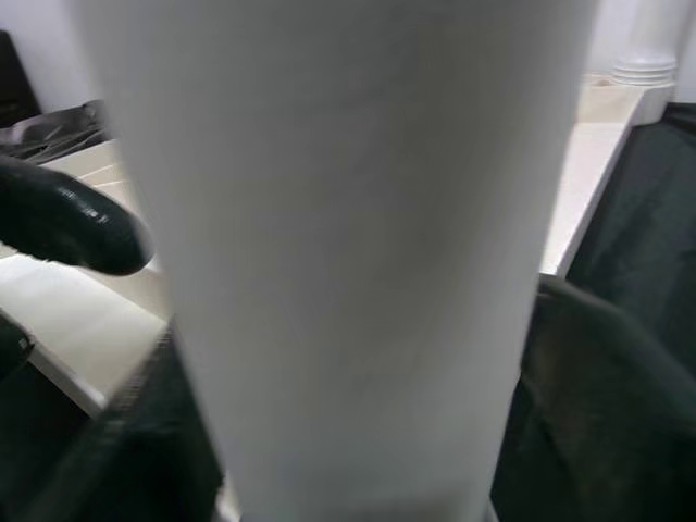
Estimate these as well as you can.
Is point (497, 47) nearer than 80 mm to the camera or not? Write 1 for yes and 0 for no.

1

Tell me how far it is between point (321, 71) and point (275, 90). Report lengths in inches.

approximately 0.2 in

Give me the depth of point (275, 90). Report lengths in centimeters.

approximately 4.6 cm

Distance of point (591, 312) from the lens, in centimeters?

approximately 6.8 cm

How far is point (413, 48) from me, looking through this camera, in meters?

approximately 0.043 m

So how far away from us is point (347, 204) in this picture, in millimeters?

approximately 51 mm

